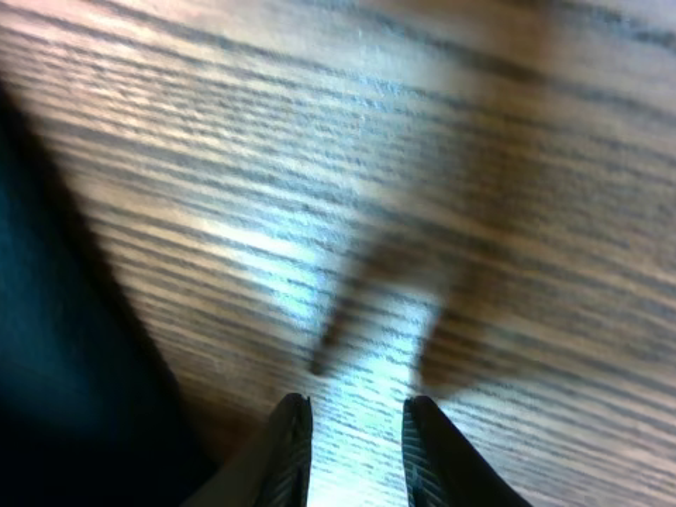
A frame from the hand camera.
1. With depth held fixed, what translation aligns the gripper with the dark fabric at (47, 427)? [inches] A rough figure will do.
left: 3 inches and down: 1 inch
